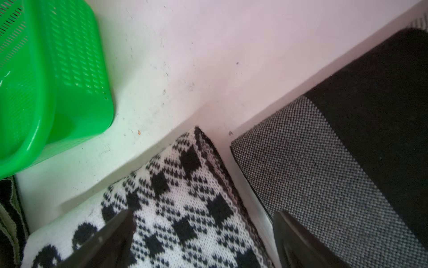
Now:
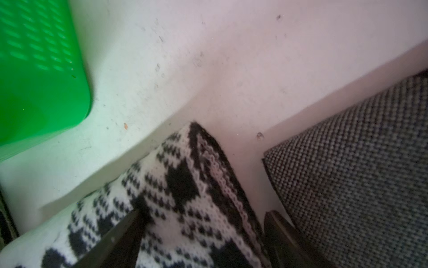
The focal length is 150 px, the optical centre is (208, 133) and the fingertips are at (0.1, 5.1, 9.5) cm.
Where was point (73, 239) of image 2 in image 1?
[105, 211]
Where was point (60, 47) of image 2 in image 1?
[98, 79]
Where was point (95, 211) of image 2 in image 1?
[124, 189]
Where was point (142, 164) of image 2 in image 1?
[161, 155]
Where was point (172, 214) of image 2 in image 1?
[183, 181]
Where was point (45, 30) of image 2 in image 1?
[91, 68]
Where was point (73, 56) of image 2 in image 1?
[104, 84]
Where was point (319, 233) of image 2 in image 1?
[262, 187]
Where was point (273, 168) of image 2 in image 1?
[234, 148]
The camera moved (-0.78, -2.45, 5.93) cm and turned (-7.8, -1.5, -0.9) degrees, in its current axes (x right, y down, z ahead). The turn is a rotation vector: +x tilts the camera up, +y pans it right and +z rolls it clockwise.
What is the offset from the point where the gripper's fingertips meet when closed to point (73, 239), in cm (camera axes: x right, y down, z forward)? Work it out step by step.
Same point in image 1: (105, 211)
Lens distortion: small
Without the rotation = (105, 211) rotated by (7.8, 1.5, 0.9) degrees = (115, 184)
Disparity in y = 184 − 239 = -55 px
Pixels from centre = 184 − 133 = 51 px
Depth = (focal length × move down − pixels from centre × move ahead) / disparity = (150 × (-2.45) − 51 × 5.93) / (-55) = (-367.5 − 302.43) / (-55) = -669.93 / (-55) = 12.2 cm
Right of the camera ≈ -11.0 cm
Down from the camera ≈ 8.0 cm
Offset = (right, down, depth) − fingertips = (-11.0, 8.0, 12.2) − (0.1, 5.1, 9.5) = (-11.1, 2.9, 2.7) cm
If I closed now, would that point be between the fingertips? no
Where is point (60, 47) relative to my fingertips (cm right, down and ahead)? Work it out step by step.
Same point in image 1: (98, 79)
Lens distortion: small
Without the rotation = (98, 79) rotated by (7.8, 1.5, 0.9) degrees = (98, 54)
Disparity in x = 98 − 60 = 38 px
Pixels from centre = 98 − 208 = -110 px
Depth = (focal length × move right − pixels from centre × move ahead) / disparity = (150 × (-0.78) − (-110) × 5.93) / 38 = (-117 − (-652.3)) / 38 = 535.3 / 38 = 14.1 cm
Right of the camera ≈ -14.0 cm
Down from the camera ≈ -7.6 cm
Offset = (right, down, depth) − fingertips = (-14.0, -7.6, 14.1) − (0.1, 5.1, 9.5) = (-14.1, -12.7, 4.6) cm
If I closed now, would that point be between the fingertips? no
